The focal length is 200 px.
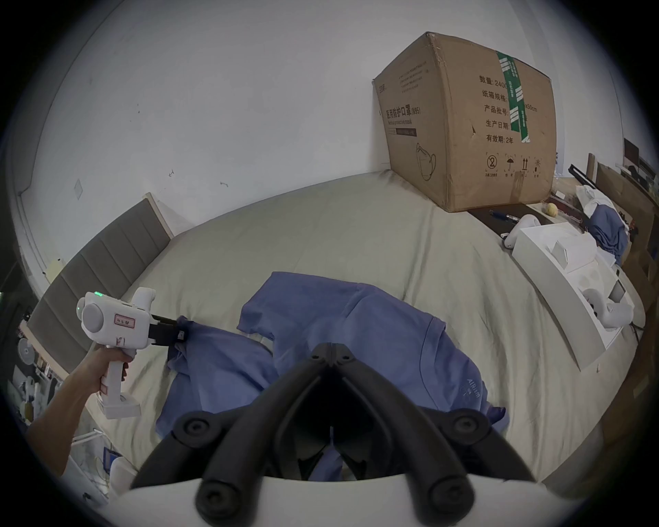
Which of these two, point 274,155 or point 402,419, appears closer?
point 402,419

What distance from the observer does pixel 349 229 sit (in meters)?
0.50

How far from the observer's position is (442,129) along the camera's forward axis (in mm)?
363

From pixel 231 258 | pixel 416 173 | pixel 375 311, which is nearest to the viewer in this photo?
pixel 375 311

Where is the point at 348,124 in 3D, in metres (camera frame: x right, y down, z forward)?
(0.098, -0.700, 0.818)

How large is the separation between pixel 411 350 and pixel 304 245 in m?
0.36

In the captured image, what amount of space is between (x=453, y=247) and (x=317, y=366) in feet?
1.25

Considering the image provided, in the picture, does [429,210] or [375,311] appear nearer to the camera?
[375,311]

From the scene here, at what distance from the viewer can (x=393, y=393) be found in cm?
6.1

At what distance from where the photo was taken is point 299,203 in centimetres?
77.4

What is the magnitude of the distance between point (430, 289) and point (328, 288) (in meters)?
0.17

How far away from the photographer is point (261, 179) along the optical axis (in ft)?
3.19

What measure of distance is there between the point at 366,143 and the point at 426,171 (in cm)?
47.8

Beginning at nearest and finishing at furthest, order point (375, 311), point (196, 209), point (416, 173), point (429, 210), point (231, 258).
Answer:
1. point (375, 311)
2. point (429, 210)
3. point (231, 258)
4. point (416, 173)
5. point (196, 209)

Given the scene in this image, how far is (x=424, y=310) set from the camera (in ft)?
0.86

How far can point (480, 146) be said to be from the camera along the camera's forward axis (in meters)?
0.34

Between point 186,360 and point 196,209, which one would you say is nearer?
point 186,360

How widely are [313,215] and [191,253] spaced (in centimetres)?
55.1

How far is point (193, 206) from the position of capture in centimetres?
103.0

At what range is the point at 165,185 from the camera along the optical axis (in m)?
0.92

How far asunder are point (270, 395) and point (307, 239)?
467mm

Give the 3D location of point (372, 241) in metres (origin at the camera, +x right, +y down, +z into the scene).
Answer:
(0.098, -0.050, 0.434)

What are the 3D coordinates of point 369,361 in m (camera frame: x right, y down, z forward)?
(0.048, 0.116, 0.210)
